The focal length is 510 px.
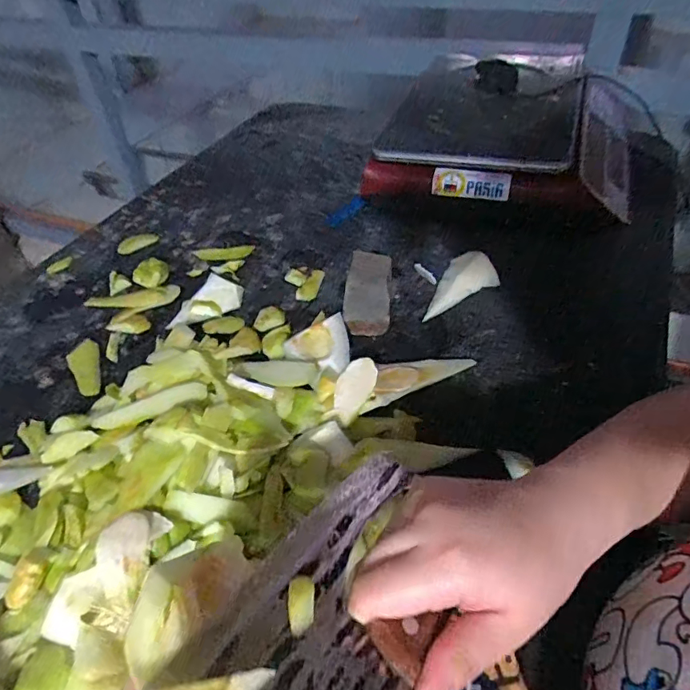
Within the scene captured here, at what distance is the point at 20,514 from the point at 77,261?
0.374 m

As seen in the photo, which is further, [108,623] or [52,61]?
[52,61]

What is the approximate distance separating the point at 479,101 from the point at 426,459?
642mm

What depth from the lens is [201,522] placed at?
375 mm

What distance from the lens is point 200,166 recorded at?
0.831 meters

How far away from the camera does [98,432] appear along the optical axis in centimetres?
44.6

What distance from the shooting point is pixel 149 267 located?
0.626 metres

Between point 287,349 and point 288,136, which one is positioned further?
point 288,136

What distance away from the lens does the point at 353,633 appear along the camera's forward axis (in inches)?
8.57

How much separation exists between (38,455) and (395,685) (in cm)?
37.0

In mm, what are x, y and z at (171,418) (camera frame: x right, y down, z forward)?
(-142, 60, 416)

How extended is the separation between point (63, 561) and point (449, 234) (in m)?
0.539

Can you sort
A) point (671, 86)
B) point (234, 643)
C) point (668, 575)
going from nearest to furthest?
point (234, 643) → point (668, 575) → point (671, 86)

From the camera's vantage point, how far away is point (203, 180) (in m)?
0.789

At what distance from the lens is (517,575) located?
8.72 inches

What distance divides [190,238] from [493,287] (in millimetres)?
409

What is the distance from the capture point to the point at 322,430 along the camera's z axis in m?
0.423

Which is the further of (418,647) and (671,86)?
(671,86)

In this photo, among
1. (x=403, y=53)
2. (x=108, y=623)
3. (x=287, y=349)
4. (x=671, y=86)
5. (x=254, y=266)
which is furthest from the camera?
(x=403, y=53)

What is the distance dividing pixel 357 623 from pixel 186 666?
7.1cm

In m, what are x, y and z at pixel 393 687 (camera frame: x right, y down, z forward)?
(0.019, 0.134, 0.199)

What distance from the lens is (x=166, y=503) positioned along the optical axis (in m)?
0.383

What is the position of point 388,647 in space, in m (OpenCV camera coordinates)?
(0.018, 0.127, 0.213)
